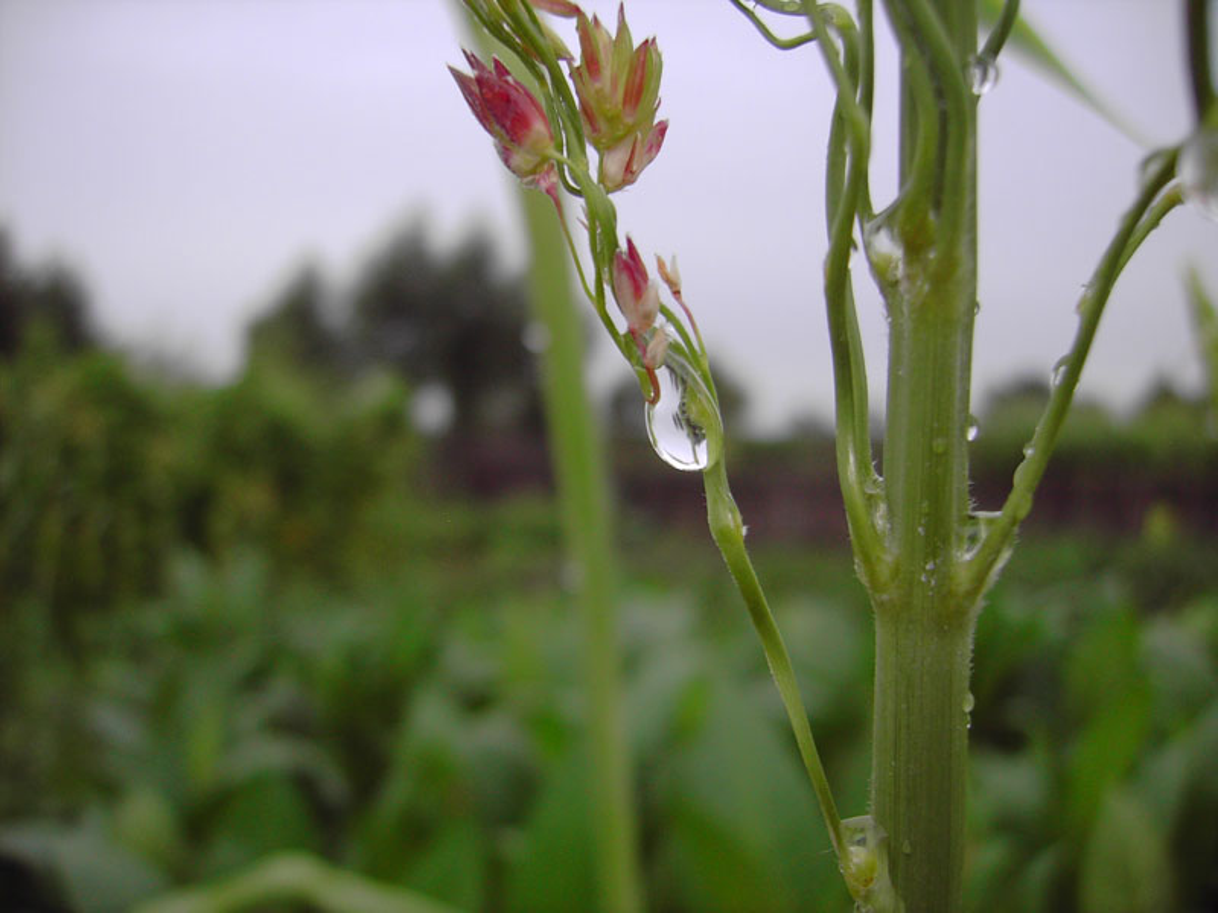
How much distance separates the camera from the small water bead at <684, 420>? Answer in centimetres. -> Looks like 4.6 centimetres.
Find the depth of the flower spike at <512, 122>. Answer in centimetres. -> Estimated at 4.3 centimetres.
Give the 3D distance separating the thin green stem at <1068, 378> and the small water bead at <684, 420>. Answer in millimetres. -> Estimated: 13 millimetres.
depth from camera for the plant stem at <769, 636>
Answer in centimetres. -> That's 4.1 centimetres.
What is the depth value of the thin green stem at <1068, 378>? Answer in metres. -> Approximately 0.040 metres.
